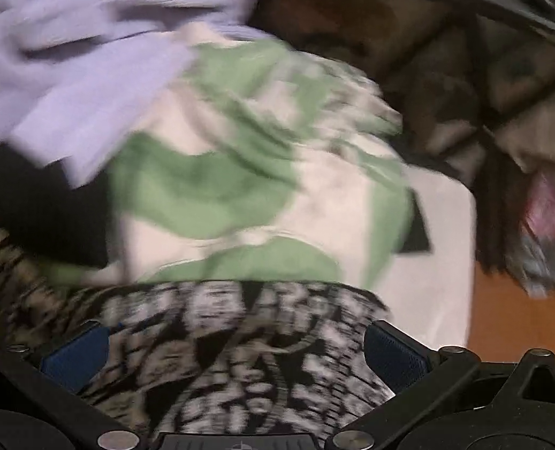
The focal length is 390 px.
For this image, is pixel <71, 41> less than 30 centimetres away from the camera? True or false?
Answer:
true
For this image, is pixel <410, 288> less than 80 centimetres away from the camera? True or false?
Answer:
true
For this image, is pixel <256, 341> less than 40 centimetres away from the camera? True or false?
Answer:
true
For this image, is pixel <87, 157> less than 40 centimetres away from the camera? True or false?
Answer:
true
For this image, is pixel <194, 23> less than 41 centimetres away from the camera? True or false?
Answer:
true
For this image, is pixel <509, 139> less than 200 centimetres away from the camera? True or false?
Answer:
true
